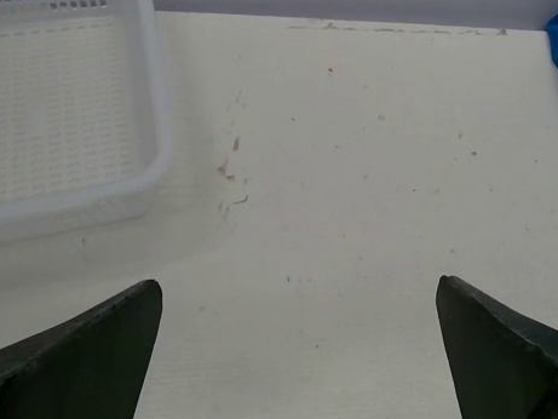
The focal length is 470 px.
the spot at pixel (79, 202) observed depth (meters) ... 0.334
closer one (the spot at pixel (206, 252), the spot at pixel (489, 311)) ... spot at pixel (489, 311)
point-to-point distance the spot at pixel (79, 202)–the spot at pixel (489, 311) (meters) ... 0.295
distance from camera to the spot at pixel (442, 120) (meters) ... 0.516
the spot at pixel (546, 120) z-depth (meters) ... 0.522
the spot at pixel (256, 191) camera distance (meters) ... 0.462
depth at the spot at pixel (393, 103) (meters) ... 0.525
